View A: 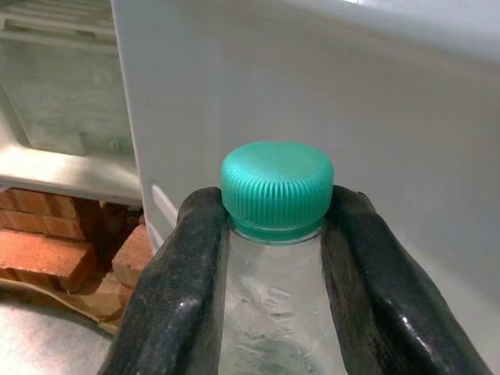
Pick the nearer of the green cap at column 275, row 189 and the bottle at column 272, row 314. green cap
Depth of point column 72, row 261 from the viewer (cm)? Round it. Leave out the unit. 67
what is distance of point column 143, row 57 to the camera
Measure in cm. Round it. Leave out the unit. 27
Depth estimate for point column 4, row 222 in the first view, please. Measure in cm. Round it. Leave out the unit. 70
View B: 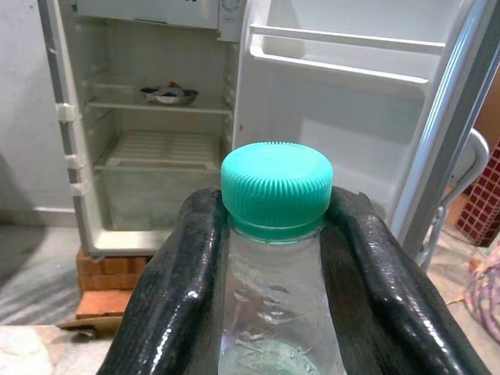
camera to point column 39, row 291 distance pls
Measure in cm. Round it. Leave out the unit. 106
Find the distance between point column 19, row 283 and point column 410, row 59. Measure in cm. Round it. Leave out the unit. 131
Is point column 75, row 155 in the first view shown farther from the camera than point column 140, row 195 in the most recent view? No.
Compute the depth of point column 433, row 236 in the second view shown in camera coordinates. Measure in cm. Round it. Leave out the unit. 86
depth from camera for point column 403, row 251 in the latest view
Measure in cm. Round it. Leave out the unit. 7
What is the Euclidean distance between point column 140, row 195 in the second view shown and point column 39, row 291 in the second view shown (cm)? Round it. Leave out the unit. 51
